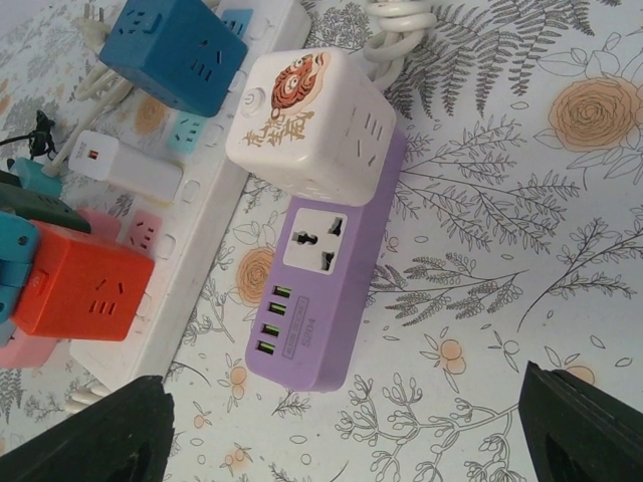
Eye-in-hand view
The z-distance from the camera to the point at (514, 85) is 233 millimeters.
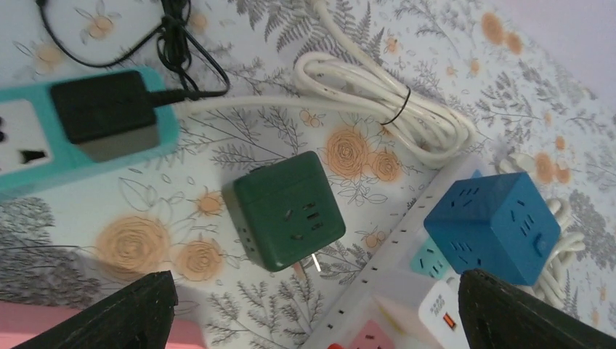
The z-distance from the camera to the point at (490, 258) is 217 millimeters.
